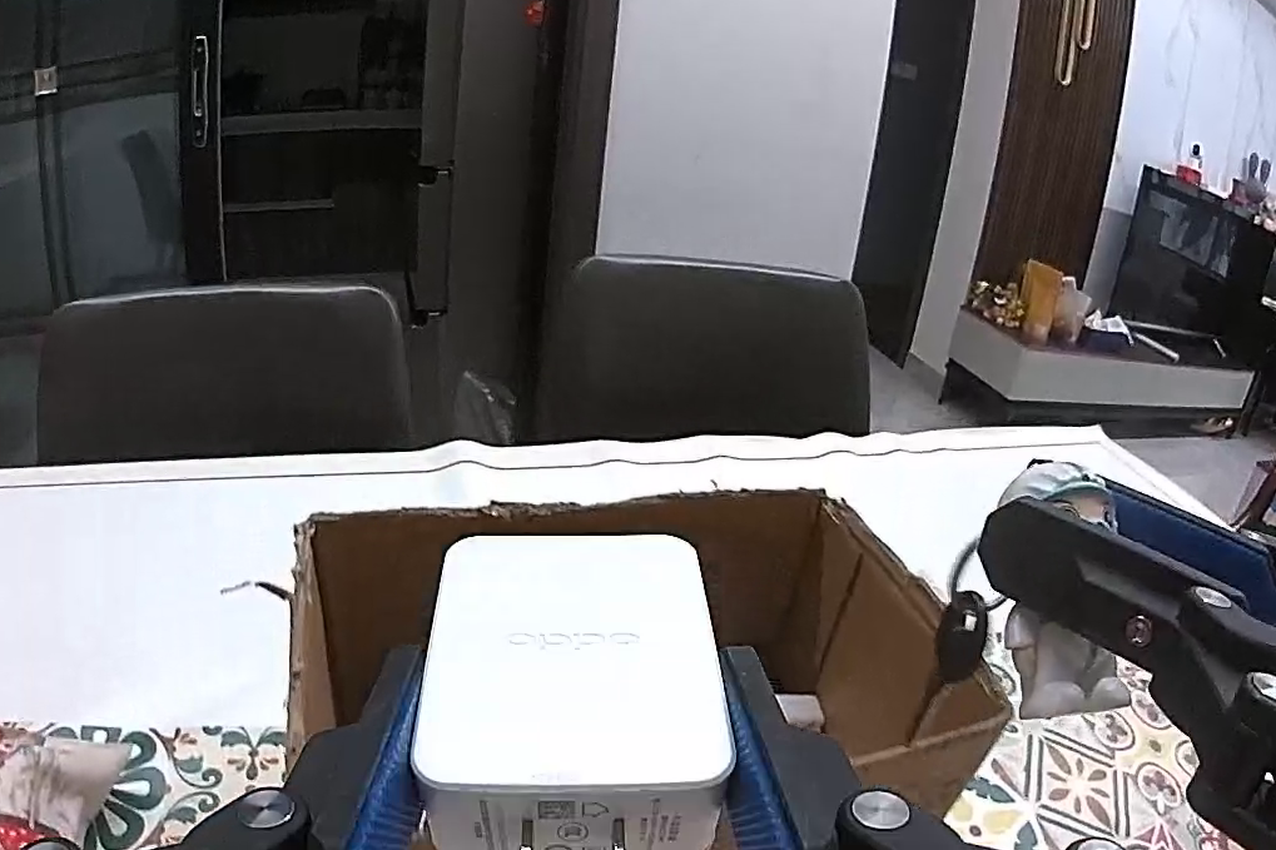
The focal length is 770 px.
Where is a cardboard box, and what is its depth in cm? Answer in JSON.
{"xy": [840, 624], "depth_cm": 33.0}
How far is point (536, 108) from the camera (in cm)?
144.9
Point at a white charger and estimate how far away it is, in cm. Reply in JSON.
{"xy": [569, 730], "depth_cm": 9.7}
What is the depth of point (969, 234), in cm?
253.7
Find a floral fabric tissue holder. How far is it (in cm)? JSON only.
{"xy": [5, 788], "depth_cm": 24.6}
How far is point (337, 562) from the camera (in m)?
0.296
